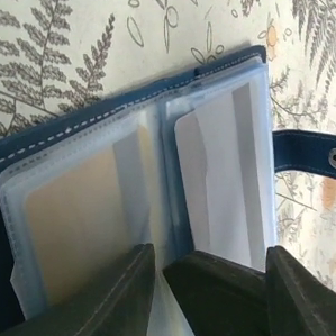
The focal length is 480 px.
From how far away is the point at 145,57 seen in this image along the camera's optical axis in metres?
0.152

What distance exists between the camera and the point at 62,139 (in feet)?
0.395

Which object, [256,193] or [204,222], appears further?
[256,193]

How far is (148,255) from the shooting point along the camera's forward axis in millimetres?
138

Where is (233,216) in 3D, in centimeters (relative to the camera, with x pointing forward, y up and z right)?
(18.9, -1.9, 2.6)

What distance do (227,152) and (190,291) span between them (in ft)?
0.174

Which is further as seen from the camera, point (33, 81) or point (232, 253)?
point (232, 253)

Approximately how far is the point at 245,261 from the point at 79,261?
0.095 m

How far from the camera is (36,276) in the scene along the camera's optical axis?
0.114m

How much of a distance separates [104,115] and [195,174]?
0.147ft

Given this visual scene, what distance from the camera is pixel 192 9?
0.172 metres

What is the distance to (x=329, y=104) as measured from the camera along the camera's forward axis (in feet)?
1.071

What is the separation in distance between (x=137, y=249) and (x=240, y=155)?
0.216 feet

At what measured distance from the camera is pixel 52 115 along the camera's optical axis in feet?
0.406

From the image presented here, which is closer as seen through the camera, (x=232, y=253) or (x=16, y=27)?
(x=16, y=27)

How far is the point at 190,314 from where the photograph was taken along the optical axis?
0.529 ft

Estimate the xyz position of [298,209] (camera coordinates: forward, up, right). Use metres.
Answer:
(0.289, -0.025, 0.080)

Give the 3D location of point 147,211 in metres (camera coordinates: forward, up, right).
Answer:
(0.150, -0.014, -0.006)

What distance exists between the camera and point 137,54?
0.488 feet

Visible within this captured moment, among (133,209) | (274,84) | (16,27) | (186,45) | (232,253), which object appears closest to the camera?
(16,27)

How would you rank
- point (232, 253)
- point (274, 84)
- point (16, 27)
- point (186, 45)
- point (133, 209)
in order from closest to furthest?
point (16, 27) → point (133, 209) → point (186, 45) → point (232, 253) → point (274, 84)

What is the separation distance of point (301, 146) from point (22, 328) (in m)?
0.170

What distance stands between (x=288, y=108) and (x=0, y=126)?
182mm
